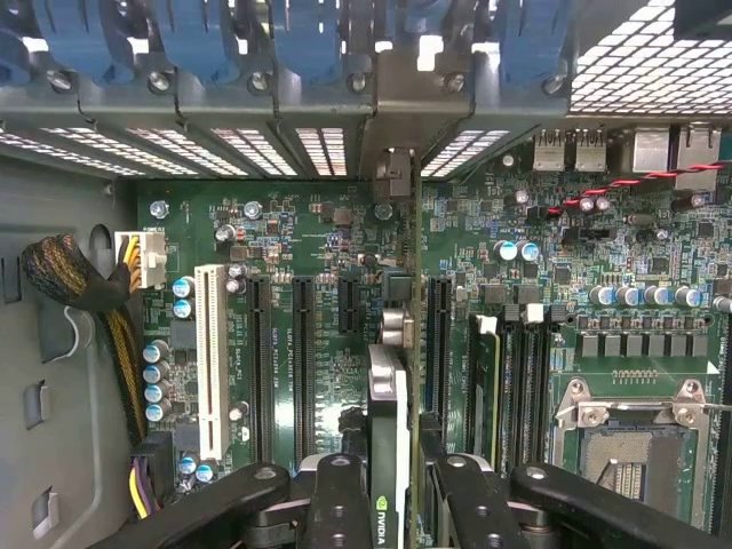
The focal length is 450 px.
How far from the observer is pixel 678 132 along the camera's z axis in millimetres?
175

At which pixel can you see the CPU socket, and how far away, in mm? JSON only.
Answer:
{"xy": [636, 440], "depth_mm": 214}

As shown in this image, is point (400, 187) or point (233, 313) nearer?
point (400, 187)

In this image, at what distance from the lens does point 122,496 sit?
20.1 centimetres

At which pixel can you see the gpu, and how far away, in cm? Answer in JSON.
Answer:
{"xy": [389, 418], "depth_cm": 13.8}

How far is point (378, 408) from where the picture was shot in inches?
5.44

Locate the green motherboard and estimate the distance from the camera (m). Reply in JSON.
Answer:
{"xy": [309, 228], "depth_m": 0.204}

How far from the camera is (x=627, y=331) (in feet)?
0.691

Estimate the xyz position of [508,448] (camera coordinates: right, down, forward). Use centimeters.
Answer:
(6.8, 8.0, 21.3)

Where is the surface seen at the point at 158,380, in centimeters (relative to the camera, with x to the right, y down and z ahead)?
(-9.3, 4.5, 20.3)

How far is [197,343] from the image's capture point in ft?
0.635

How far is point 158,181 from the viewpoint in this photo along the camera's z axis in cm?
20.0

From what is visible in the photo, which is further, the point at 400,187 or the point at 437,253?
the point at 437,253

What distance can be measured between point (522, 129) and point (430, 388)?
0.437 ft

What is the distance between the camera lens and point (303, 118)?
0.323 ft

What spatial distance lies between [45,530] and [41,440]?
0.104ft

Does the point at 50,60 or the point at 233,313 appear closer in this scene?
the point at 50,60

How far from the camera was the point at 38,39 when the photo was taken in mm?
88

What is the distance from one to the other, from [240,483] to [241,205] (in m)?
0.135

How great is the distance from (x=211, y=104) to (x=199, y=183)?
11.6 centimetres
